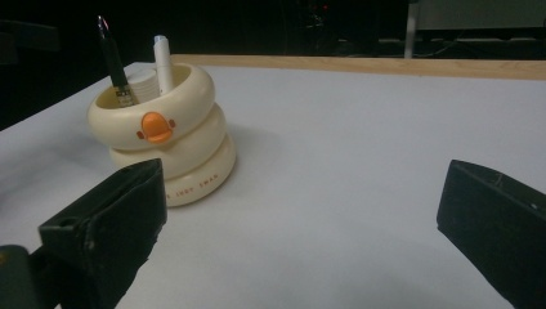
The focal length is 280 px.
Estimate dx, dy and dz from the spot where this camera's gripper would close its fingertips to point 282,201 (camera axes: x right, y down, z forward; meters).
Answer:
(-0.001, 0.032, 0.119)

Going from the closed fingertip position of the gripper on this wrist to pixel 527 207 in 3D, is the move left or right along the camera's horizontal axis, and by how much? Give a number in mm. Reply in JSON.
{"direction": "right", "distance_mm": 47}

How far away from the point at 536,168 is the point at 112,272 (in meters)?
0.275

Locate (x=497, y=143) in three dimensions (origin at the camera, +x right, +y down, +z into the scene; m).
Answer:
(0.190, -0.009, 0.234)

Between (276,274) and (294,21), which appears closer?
(276,274)

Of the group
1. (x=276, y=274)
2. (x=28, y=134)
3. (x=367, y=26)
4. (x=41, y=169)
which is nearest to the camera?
(x=276, y=274)

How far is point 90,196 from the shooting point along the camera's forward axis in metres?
0.063

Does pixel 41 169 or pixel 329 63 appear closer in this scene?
pixel 41 169

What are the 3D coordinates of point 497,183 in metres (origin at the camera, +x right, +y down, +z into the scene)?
(0.056, 0.007, 0.069)

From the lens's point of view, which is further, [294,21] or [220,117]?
[294,21]

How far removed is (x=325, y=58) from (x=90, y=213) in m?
0.494

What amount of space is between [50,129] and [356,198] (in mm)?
479

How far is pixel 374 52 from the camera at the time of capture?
1698 millimetres

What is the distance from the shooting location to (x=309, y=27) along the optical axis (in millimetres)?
1743

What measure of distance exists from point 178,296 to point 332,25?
2.090 meters

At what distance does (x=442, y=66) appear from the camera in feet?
1.297

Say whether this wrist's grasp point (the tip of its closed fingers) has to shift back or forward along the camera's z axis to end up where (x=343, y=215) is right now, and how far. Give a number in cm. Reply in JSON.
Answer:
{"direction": "forward", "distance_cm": 9.7}

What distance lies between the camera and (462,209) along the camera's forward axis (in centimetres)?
7.7

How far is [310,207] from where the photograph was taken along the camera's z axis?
0.725 feet

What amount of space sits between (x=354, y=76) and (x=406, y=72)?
84mm

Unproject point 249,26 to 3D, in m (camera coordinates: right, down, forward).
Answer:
(-0.128, -0.701, 1.530)

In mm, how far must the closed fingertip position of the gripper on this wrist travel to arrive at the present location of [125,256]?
67

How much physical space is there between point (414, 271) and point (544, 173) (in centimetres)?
13.1

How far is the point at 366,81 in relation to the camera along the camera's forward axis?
0.362m

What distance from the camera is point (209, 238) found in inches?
8.54

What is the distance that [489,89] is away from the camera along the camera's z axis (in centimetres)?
29.6

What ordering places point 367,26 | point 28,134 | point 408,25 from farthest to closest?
point 367,26 → point 408,25 → point 28,134
